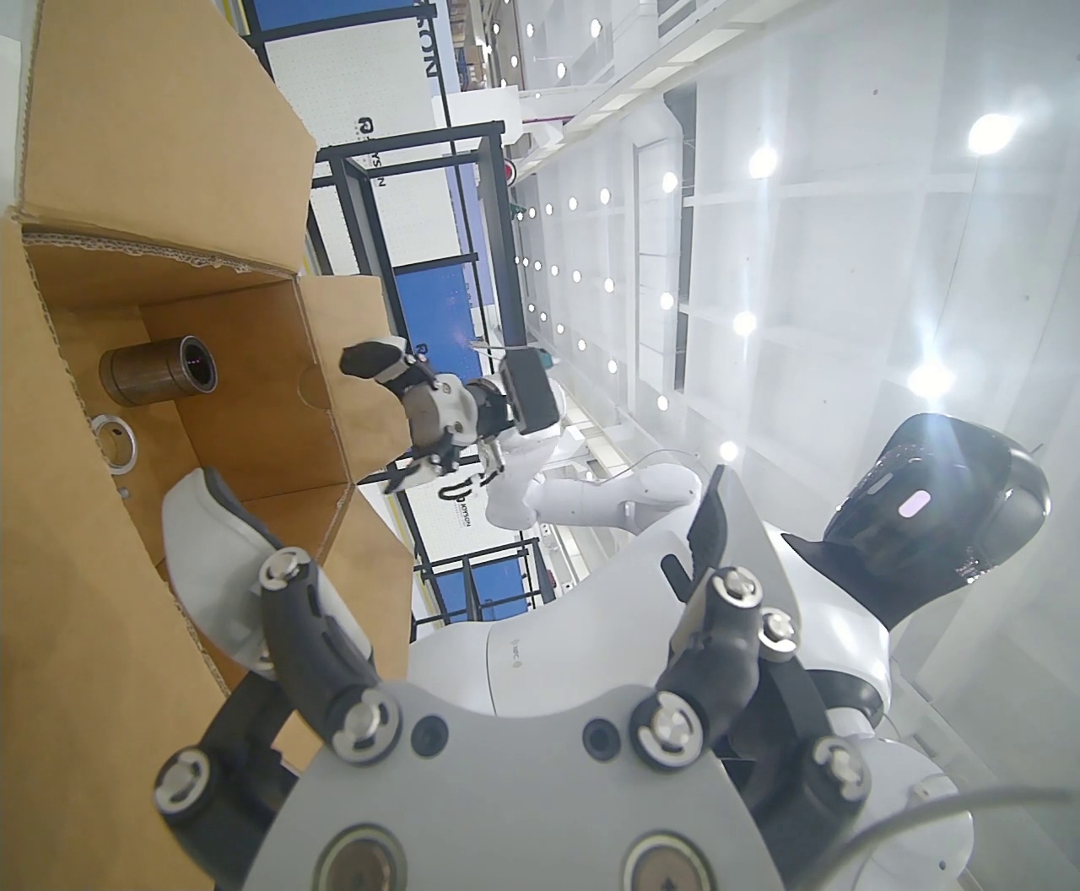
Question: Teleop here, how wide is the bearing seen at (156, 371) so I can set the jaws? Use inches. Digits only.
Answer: 2.0

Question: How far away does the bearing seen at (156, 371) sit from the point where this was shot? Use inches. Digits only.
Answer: 12.6

